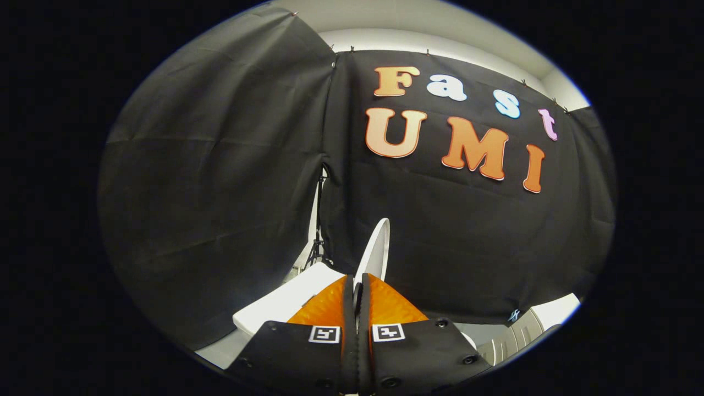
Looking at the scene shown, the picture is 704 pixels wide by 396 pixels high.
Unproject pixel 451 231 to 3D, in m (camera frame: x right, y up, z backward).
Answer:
(0.541, -0.200, -0.896)

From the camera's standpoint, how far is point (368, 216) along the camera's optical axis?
113.5 centimetres

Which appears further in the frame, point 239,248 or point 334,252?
point 334,252

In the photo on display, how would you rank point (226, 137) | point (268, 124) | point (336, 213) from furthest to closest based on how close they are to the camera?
point (336, 213) > point (268, 124) > point (226, 137)

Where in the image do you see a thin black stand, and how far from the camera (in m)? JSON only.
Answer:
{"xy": [318, 236], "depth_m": 1.375}

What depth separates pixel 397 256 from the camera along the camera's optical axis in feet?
3.507

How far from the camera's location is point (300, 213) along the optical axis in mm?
1114

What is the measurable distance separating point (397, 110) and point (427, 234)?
2.813ft

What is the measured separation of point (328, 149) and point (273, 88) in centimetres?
61.4

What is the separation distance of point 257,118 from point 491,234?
1403 mm

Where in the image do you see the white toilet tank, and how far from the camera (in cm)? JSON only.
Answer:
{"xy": [284, 306], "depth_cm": 35.7}

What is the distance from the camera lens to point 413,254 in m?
1.018

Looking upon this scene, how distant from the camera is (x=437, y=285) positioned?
964 millimetres

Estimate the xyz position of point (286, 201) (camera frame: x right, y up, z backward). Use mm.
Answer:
(-406, -5, -969)

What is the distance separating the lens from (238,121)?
1.764 feet

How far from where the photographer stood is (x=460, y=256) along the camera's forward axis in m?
0.884

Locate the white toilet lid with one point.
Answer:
[377,246]

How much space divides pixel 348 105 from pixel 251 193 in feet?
2.930

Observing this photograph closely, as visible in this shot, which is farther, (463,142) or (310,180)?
(310,180)

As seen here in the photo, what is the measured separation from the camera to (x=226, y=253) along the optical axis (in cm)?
61.9
